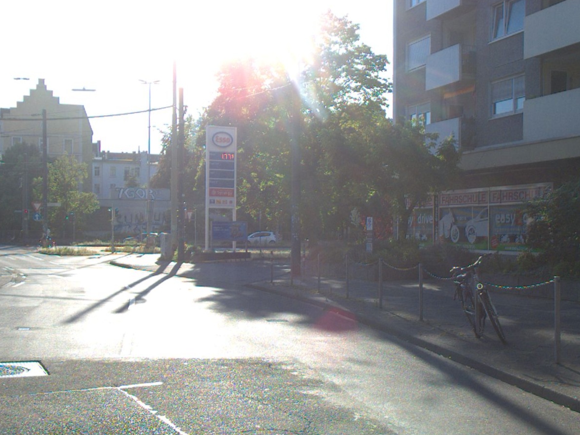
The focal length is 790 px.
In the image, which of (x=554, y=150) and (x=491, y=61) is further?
(x=491, y=61)

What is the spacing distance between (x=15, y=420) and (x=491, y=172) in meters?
25.0

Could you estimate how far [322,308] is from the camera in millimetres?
17092

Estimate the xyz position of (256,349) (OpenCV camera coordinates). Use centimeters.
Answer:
(-45, 172, 1083)

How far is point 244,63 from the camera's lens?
171 feet

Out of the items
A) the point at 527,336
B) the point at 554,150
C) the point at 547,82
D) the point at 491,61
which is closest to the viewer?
the point at 527,336

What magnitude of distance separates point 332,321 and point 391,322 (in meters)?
1.34

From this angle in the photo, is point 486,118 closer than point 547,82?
No

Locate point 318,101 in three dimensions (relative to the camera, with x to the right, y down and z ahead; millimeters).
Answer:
(1982, -7646, 54803)

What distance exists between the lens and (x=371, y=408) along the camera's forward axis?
7.11 meters

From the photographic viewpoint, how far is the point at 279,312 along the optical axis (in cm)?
1617

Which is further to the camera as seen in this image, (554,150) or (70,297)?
(554,150)

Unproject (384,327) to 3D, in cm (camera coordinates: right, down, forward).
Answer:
(158, 174, 1316)

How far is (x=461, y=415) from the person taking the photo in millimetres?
6964

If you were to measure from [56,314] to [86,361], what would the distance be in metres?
5.61

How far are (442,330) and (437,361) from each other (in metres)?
2.38

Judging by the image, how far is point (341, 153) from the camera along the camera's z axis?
28.3 m

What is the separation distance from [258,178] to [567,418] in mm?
44629

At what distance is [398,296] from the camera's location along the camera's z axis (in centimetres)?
1862

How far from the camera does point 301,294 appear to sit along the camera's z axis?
1989 centimetres

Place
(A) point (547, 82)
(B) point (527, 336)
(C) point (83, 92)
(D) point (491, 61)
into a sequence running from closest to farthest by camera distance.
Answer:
(B) point (527, 336)
(A) point (547, 82)
(D) point (491, 61)
(C) point (83, 92)

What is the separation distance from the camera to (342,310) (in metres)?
15.8

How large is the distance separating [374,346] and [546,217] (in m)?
7.91
